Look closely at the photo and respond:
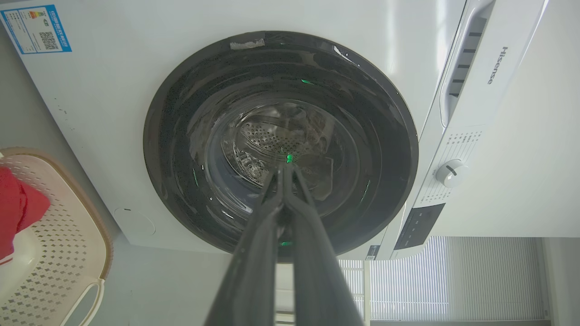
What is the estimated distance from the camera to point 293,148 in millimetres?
462

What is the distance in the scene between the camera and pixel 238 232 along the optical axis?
0.472 meters
